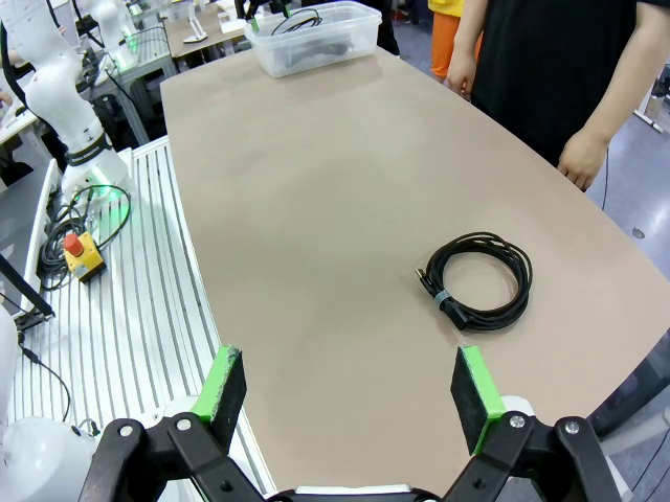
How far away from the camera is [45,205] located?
810 mm

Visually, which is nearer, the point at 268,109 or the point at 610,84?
the point at 610,84

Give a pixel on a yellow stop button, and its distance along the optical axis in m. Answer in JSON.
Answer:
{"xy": [83, 253], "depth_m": 0.678}

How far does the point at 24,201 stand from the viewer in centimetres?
81.6

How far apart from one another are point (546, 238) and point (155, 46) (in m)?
2.168

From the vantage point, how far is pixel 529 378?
37.1 cm

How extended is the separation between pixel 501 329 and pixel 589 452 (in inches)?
14.29

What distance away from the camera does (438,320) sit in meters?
0.428

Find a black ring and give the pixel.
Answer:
(478, 278)

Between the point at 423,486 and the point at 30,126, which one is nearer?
the point at 423,486

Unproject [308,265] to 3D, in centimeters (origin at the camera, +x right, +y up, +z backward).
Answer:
(-3.8, -0.7, -49.4)

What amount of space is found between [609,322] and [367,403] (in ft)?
1.068

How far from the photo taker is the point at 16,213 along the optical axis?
788 mm

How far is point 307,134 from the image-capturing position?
68.3 centimetres

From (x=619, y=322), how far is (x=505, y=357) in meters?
0.179

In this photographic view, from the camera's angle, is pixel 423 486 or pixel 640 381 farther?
pixel 640 381

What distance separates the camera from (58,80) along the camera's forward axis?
0.605 m

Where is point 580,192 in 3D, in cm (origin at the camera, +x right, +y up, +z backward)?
(40.2, 11.0, -53.5)

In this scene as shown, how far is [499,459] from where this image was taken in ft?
0.249
